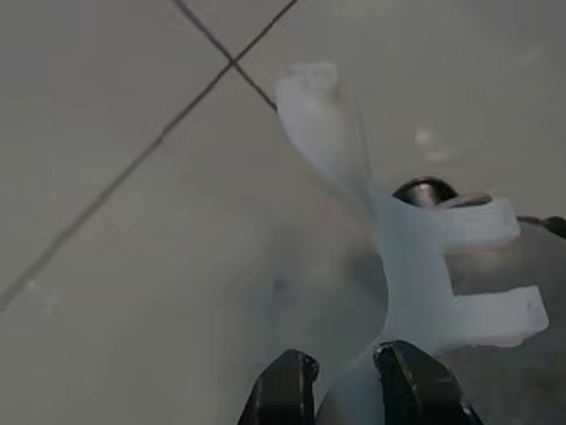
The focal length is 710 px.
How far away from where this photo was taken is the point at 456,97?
57.8cm

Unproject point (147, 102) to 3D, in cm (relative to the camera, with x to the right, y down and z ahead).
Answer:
(-11.2, -9.0, 59.0)

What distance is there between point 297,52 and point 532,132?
200 millimetres

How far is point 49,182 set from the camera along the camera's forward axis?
608 mm

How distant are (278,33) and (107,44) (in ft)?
0.456

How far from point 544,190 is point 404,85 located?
0.472ft

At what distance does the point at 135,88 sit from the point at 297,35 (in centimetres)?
14.0

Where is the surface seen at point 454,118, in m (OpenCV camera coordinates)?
(0.140, -0.076, 0.580)

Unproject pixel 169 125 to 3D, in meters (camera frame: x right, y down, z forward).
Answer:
(-0.094, -0.071, 0.590)

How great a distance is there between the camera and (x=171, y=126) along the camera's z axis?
0.590m

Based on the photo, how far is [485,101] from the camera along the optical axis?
0.576 meters

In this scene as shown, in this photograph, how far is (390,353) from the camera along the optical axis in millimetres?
100

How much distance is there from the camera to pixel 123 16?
57.8 cm

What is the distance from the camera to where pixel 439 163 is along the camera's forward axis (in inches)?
23.09

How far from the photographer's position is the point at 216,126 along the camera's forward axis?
1.923 feet

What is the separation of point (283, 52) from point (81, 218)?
22.2 cm

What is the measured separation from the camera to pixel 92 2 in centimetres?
57.7
